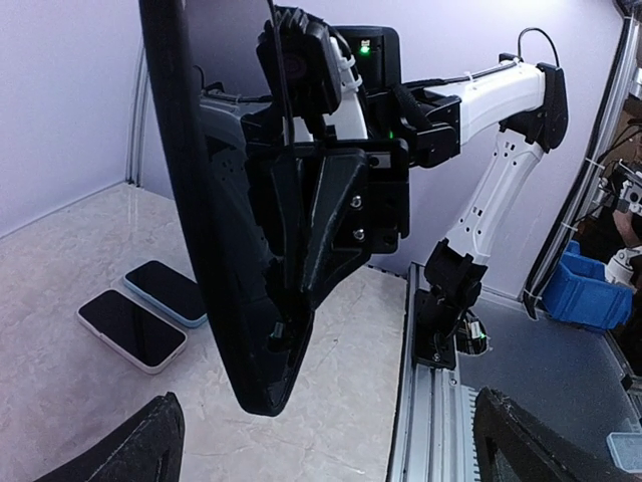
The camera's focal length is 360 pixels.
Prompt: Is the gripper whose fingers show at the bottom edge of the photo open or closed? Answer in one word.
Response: Open

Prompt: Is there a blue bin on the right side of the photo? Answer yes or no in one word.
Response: Yes

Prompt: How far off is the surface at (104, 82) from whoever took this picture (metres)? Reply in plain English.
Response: The distance between the lens and the surface at (104, 82) is 0.624m.

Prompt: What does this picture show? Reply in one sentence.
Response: A black and white robot arm holds a long dark flat object over a pale tabletop where two phones with dark screens lie side by side.

